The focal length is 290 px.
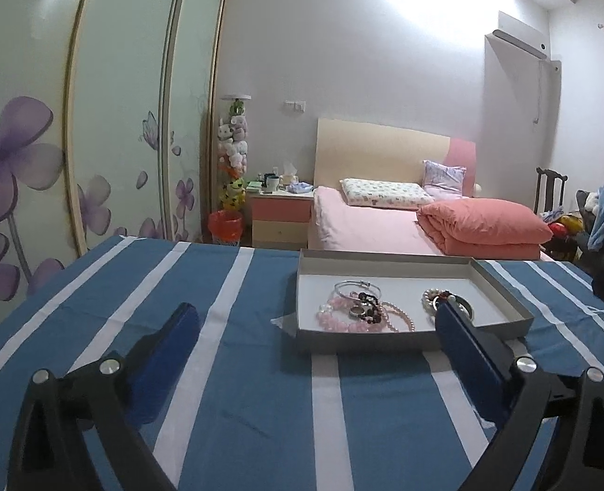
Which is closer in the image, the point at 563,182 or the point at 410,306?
the point at 410,306

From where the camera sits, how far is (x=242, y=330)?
32.6 centimetres

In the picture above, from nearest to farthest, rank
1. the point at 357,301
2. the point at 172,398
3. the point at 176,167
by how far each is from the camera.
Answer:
the point at 172,398
the point at 357,301
the point at 176,167

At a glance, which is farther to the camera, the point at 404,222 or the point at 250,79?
the point at 250,79

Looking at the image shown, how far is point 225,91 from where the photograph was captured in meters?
2.041

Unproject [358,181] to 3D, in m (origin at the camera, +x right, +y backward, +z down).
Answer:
(0.437, -2.150, -0.494)

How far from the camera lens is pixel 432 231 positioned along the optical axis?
1481 mm

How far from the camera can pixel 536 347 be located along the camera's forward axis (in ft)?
0.913

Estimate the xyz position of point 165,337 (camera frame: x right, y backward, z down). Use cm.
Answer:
(-4.6, -8.5, 3.1)

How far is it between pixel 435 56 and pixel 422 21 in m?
0.361

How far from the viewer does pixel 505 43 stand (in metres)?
1.777

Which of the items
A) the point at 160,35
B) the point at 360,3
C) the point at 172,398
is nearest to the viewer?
the point at 172,398

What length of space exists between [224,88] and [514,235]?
2287mm

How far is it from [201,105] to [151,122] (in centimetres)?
75.4

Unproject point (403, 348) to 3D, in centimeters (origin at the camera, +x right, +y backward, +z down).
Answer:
(11.2, -29.4, 11.7)

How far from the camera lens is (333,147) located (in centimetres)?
217.7

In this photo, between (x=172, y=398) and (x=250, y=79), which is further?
(x=250, y=79)

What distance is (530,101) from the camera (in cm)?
200.5

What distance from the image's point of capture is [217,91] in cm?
203.8

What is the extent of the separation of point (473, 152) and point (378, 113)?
3.147ft

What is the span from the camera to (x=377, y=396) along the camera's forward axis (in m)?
0.244

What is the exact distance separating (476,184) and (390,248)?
5.267 feet

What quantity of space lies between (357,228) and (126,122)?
128.2cm
